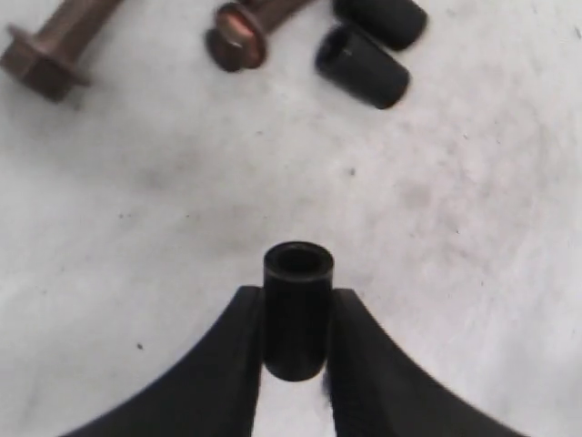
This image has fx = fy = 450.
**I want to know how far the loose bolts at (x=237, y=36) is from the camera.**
Somewhere near 12.4 cm.

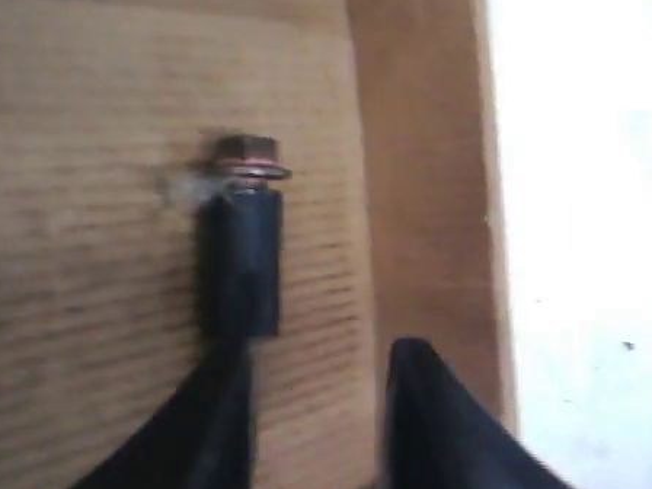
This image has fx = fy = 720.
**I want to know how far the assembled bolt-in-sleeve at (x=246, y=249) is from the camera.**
Somewhere near 15.6 cm.

